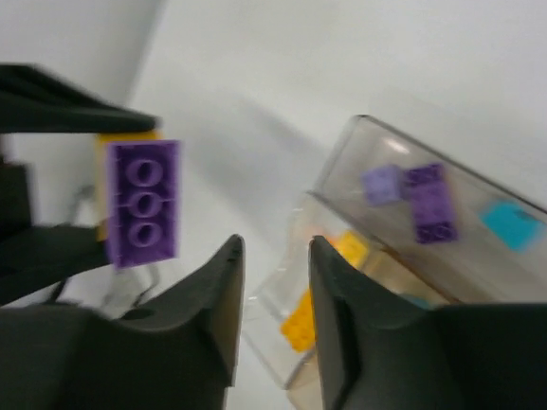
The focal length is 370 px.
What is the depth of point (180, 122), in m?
0.558
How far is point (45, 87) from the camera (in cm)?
19.3
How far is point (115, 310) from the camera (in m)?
0.615
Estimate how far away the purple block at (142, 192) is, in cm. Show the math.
Actual span ≈ 6.1 cm
Opposite edges: (142, 141), (142, 263)
Apparent span = 263 − 141 = 122 px
Distance from the camera = focal length × actual span ÷ apparent span = 370 × 6.1 ÷ 122 = 18.5 cm
